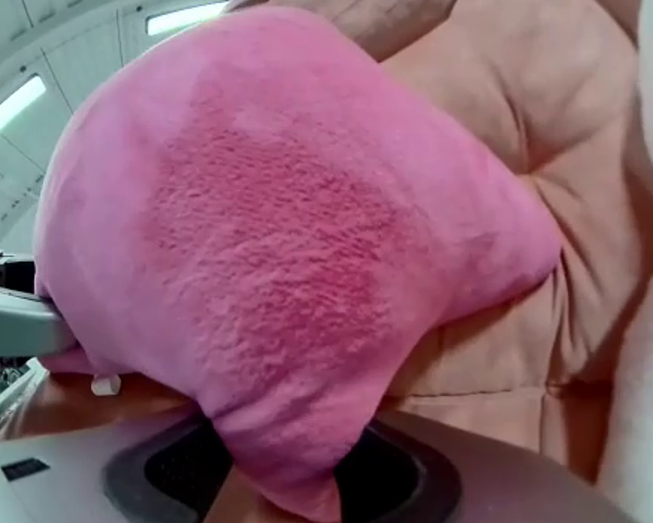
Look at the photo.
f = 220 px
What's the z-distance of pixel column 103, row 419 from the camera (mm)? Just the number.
84
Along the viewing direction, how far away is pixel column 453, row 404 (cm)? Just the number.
12.7
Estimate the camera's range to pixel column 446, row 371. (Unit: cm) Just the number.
12.9
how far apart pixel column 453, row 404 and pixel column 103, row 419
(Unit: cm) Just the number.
24.3
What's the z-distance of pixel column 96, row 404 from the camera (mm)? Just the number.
87
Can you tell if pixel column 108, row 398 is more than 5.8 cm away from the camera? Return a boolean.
True
